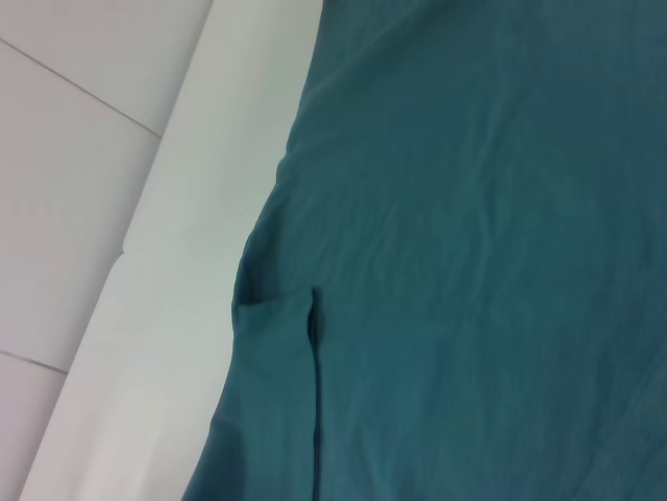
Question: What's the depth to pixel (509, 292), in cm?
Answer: about 37.1 cm

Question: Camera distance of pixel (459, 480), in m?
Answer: about 0.342 m

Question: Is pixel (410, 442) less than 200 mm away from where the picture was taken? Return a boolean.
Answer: false

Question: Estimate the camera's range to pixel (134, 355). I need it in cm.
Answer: about 71.9 cm

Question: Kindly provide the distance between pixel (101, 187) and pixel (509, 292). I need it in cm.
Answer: about 71.2 cm

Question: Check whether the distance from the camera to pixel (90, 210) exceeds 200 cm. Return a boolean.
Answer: false

